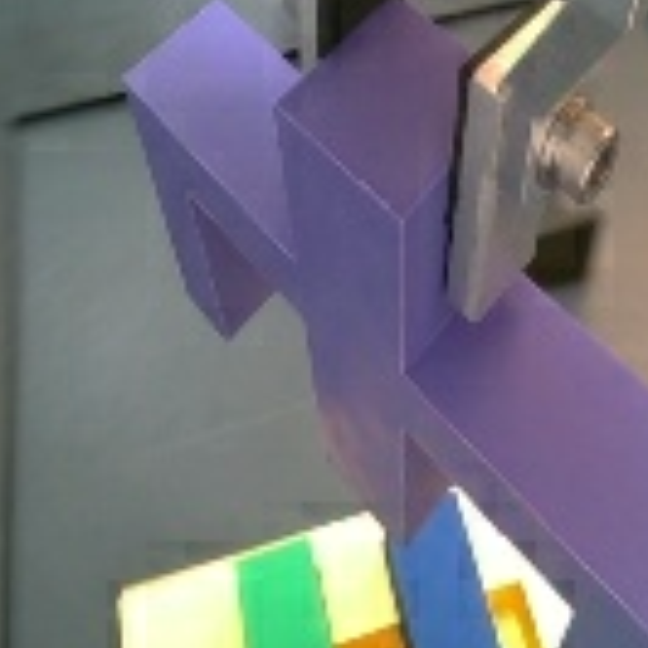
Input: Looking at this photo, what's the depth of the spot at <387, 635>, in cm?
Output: 37.1
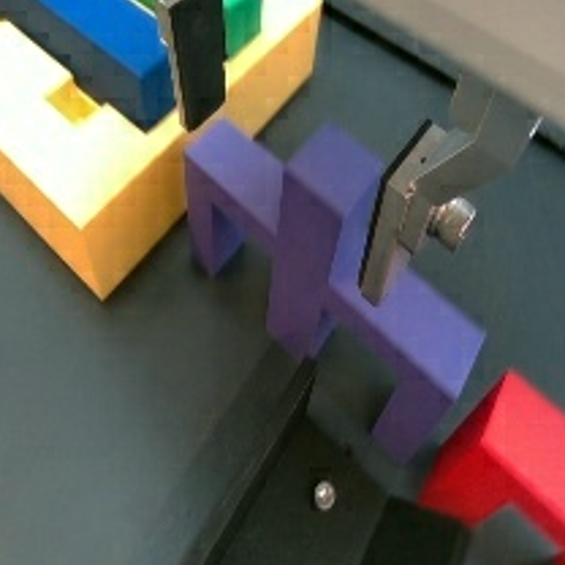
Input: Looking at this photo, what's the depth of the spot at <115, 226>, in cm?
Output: 22.6
